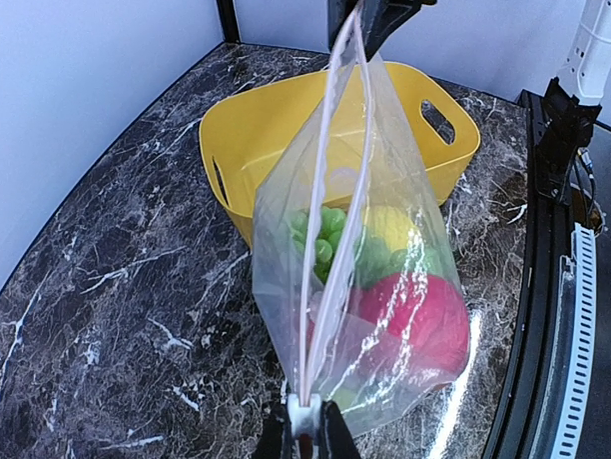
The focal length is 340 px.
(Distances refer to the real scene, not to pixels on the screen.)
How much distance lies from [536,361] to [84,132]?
30.60 inches

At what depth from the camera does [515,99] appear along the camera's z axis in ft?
2.074

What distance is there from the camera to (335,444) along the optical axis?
0.221 feet

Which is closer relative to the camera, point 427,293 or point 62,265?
point 427,293

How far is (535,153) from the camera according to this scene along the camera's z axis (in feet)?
1.571

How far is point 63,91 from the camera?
0.447 meters

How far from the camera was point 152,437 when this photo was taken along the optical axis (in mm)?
301

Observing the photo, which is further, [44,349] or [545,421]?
[44,349]

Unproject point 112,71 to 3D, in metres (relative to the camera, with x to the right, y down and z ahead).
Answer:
(-0.361, -0.298, 0.527)

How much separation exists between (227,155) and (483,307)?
1.248ft

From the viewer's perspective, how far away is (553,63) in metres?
0.526

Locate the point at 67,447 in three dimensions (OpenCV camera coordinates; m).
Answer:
(-0.288, 0.264, 0.286)

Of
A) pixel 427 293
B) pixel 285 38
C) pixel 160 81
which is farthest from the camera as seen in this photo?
pixel 285 38

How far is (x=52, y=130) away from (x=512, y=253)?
2.403ft

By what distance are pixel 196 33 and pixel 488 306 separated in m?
0.796

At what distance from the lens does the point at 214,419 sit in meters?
0.314

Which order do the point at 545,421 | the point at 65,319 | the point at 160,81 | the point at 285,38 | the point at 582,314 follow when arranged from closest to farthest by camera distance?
the point at 545,421, the point at 582,314, the point at 65,319, the point at 160,81, the point at 285,38

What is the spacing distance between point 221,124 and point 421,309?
0.353 m

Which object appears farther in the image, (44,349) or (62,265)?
(62,265)

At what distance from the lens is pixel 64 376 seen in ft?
1.102

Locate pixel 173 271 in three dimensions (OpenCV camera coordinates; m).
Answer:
(-0.169, 0.053, 0.413)

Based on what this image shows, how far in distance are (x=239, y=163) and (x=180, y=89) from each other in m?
0.307

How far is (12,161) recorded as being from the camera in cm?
39.9
